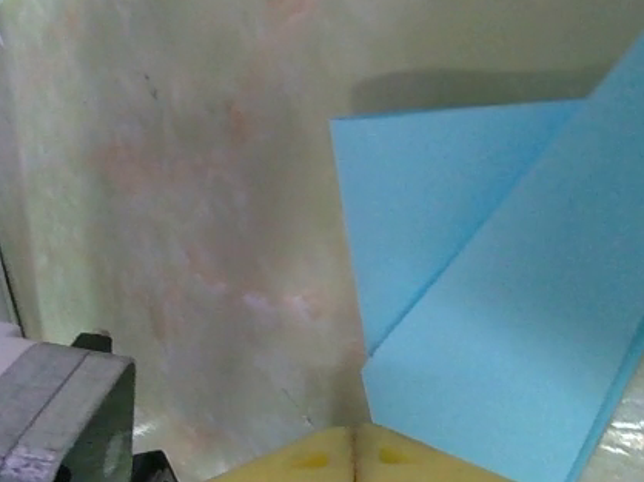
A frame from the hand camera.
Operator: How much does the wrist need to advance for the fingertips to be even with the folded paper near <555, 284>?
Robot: roughly 2.4 cm
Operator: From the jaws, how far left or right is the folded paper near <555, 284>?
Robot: 3.7 cm right
